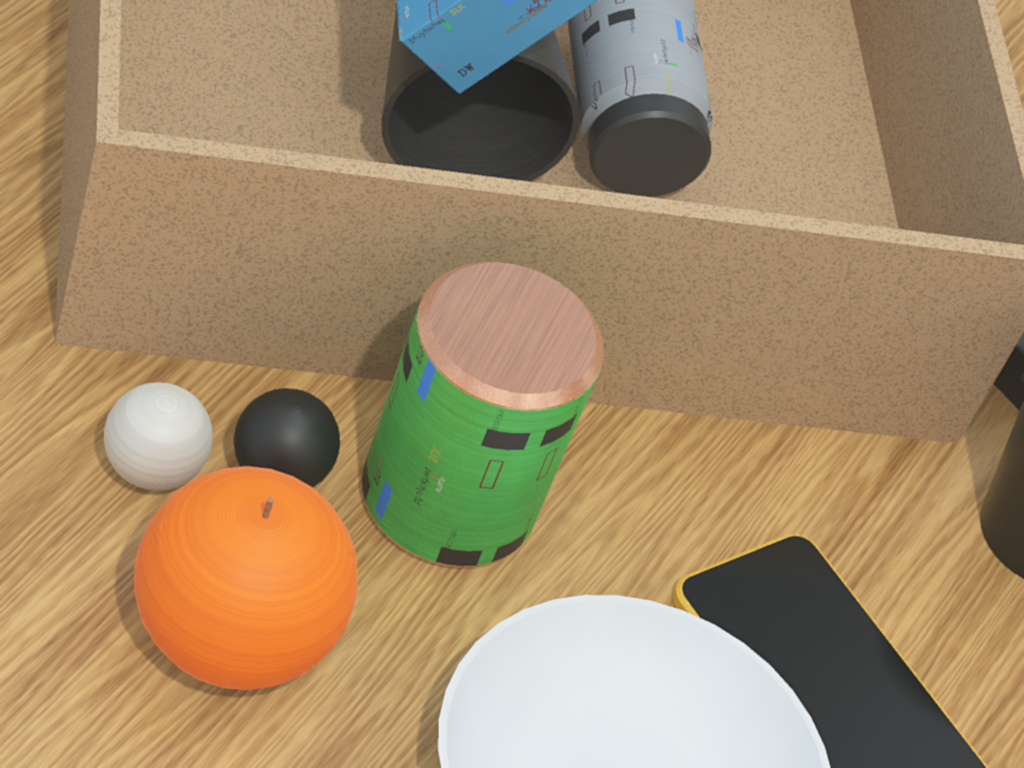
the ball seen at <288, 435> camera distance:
1131mm
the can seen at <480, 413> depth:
1084mm
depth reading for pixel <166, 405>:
1120mm
